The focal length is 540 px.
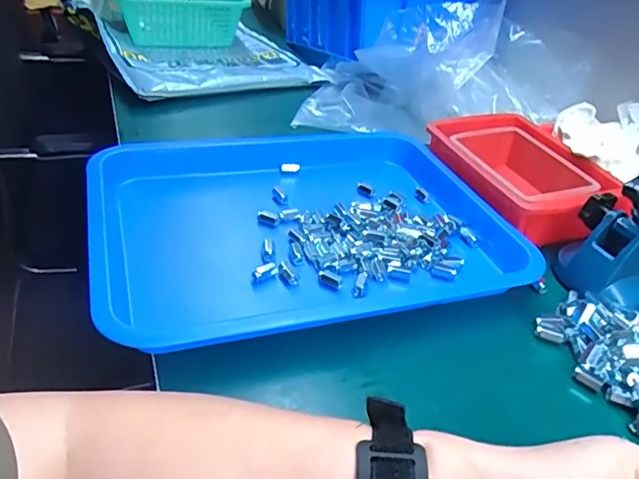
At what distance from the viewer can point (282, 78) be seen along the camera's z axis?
858 mm

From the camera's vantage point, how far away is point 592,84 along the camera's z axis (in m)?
0.683

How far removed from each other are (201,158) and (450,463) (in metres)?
0.441

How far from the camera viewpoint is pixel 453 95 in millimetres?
712

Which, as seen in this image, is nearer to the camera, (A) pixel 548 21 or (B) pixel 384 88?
(A) pixel 548 21

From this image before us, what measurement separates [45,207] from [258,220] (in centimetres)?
59.9

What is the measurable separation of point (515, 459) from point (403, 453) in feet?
0.181

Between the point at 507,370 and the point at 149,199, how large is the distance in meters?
0.396

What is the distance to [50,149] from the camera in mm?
883

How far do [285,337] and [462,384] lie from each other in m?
0.138

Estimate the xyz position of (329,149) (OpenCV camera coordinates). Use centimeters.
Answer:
(1.2, -10.9, 65.0)

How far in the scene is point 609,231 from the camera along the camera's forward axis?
1.571ft

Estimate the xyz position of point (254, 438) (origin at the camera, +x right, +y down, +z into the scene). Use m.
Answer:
(-0.032, 0.100, 0.269)

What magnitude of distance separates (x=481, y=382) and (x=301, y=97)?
563 millimetres

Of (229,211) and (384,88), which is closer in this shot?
(229,211)

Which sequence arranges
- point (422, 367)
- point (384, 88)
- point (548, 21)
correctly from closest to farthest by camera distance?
point (422, 367)
point (548, 21)
point (384, 88)

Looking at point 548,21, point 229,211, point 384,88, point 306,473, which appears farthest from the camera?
point 384,88

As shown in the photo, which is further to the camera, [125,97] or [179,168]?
[125,97]

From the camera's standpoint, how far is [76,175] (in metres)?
0.916

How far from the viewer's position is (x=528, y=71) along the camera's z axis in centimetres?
75.9

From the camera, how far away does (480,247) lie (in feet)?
1.773

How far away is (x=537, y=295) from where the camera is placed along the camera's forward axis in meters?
0.489

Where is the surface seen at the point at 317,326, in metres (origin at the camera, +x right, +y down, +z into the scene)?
(-0.002, 0.069, 0.427)
